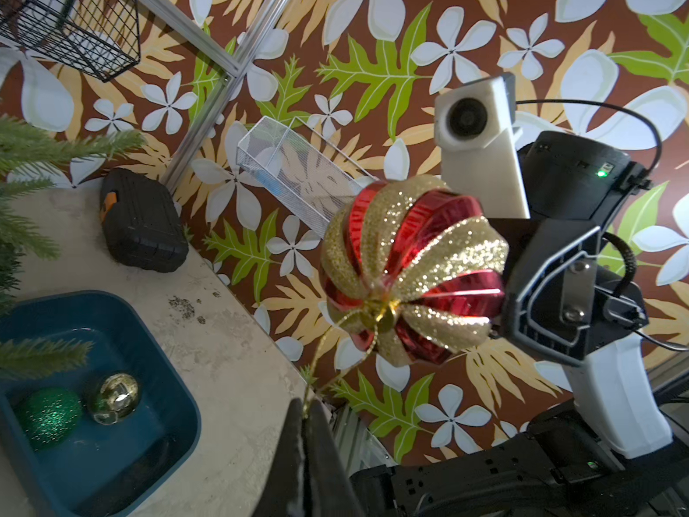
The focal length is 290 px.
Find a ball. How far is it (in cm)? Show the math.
Position in the image: (414, 269)
Edge pixels: (322, 280), (504, 262)
Size in pixels = sqrt((504 - 322)^2 + (280 - 262)^2) = 183 px
Physical size: about 6.6 cm
Distance = focal length * physical size / size in pixels = 290 * 6.6 / 183 = 10.5 cm
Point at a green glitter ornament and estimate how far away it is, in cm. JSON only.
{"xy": [50, 417], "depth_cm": 29.1}
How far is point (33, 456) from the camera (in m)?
0.26
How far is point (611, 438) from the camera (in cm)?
28.6
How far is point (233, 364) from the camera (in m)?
0.58
